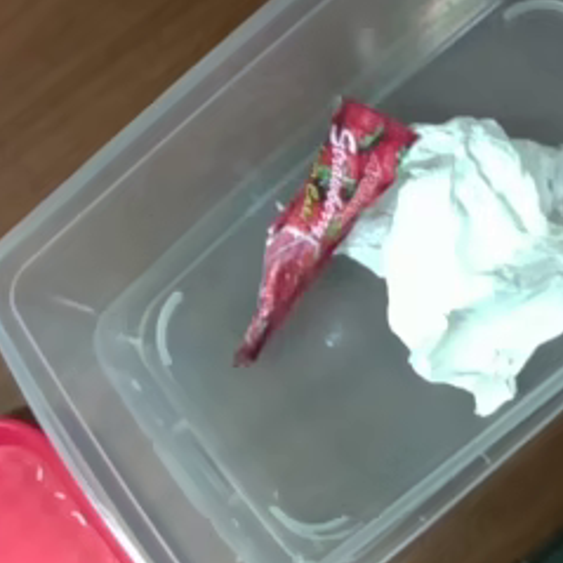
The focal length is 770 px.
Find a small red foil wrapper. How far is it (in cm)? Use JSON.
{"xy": [356, 166], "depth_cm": 35.6}
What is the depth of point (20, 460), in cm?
39.9
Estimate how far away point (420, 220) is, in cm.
33.1
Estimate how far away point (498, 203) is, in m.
0.330
